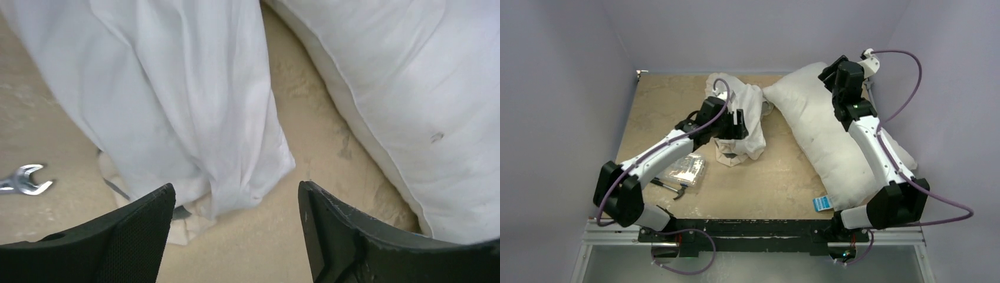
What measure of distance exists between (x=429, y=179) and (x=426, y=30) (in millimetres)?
199

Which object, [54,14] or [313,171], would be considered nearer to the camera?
[54,14]

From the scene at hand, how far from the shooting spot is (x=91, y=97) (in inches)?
9.09

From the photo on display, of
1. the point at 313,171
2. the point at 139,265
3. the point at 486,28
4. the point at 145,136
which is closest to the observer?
the point at 139,265

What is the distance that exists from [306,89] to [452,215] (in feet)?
0.94

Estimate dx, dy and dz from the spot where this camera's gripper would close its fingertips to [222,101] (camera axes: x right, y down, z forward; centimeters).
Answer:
(-2.2, -6.2, 8.6)

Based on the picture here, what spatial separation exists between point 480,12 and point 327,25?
0.16 m

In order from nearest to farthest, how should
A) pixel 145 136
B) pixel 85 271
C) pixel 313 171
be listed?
pixel 85 271 < pixel 145 136 < pixel 313 171

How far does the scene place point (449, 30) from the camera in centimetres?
27.3

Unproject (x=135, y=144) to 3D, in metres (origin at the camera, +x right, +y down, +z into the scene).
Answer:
(-0.108, 0.001, 0.231)

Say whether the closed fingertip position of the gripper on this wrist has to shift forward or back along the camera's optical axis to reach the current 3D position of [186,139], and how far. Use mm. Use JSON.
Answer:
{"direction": "forward", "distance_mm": 83}

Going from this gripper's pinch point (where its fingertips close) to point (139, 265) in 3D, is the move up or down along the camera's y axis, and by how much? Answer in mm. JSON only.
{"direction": "down", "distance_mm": 23}

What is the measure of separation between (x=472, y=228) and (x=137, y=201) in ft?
1.50

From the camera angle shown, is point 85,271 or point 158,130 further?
point 158,130

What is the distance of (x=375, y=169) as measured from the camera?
0.45 metres

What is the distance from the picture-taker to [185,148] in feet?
0.78

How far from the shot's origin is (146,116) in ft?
0.76

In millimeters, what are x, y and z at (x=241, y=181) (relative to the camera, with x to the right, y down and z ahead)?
(-13, 37, 252)

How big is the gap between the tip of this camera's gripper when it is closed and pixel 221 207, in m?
0.11

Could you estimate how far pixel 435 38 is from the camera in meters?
0.28

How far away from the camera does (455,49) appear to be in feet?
0.91

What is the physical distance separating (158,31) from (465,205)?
17.28 inches

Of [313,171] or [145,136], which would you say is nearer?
[145,136]

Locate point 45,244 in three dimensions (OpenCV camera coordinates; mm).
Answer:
(-52, 25, 62)

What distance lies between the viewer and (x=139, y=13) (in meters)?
0.22

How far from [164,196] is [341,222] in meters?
0.08

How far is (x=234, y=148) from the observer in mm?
244
